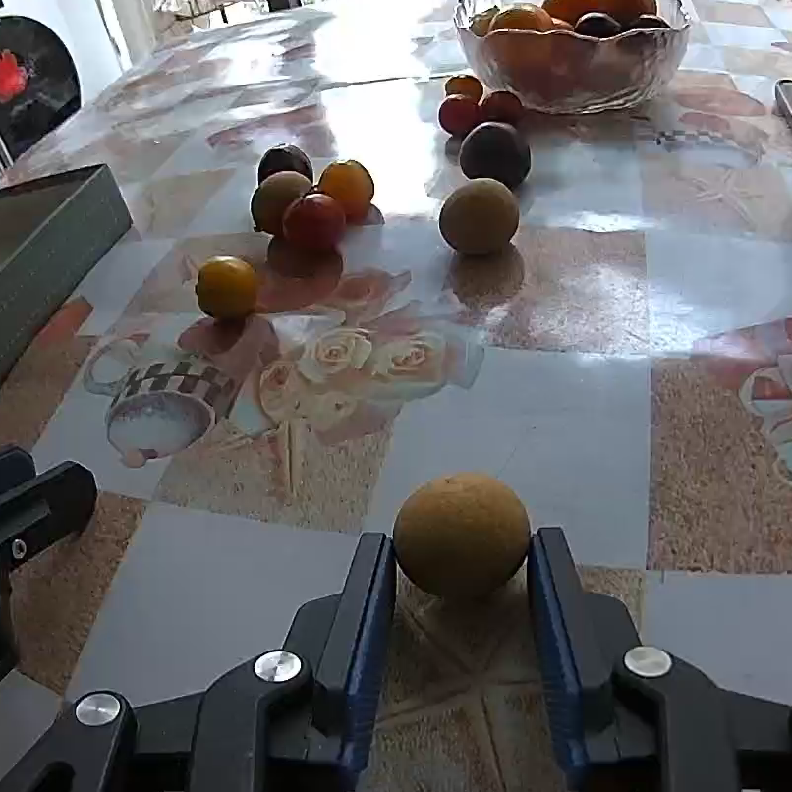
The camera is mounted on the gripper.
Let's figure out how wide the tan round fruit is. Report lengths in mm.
27
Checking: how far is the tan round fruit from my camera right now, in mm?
111
